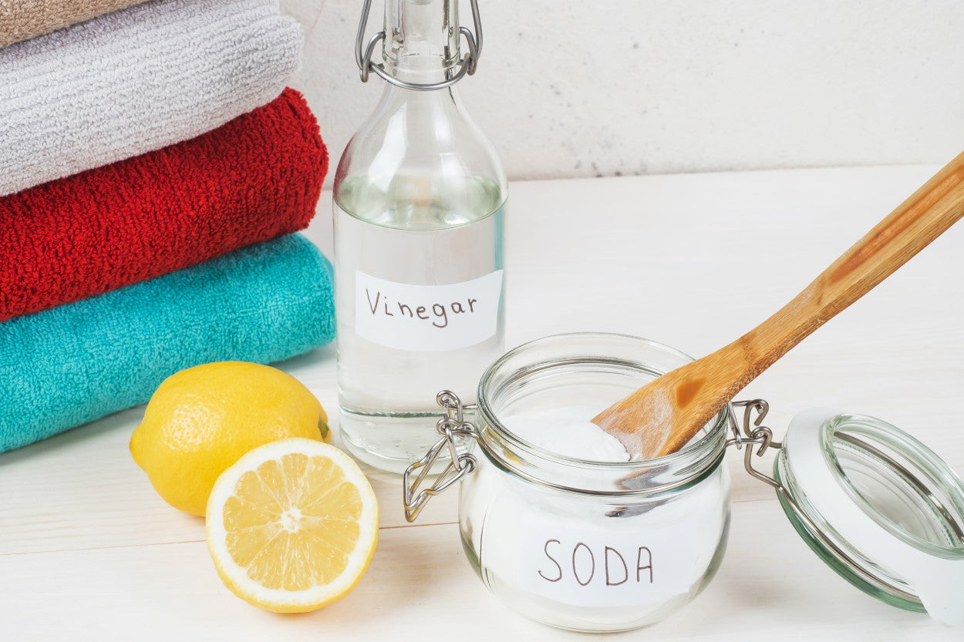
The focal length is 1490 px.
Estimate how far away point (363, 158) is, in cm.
58.5
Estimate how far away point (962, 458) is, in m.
0.63
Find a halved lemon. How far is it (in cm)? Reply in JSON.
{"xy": [292, 525], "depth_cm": 53.6}
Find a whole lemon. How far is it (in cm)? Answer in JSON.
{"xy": [217, 425], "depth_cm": 56.9}
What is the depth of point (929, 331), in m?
0.73
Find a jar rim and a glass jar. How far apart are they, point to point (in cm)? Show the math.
Jar rim: at (587, 462), depth ≈ 49.9 cm
Glass jar: at (589, 504), depth ≈ 51.2 cm
Gap across the image ≈ 1.6 cm
Depth gap = 51.2 − 49.9 = 1.3 cm
Distance = √(gap across the image² + depth gap²) = √(1.6² + 1.3²) = 2.1 cm
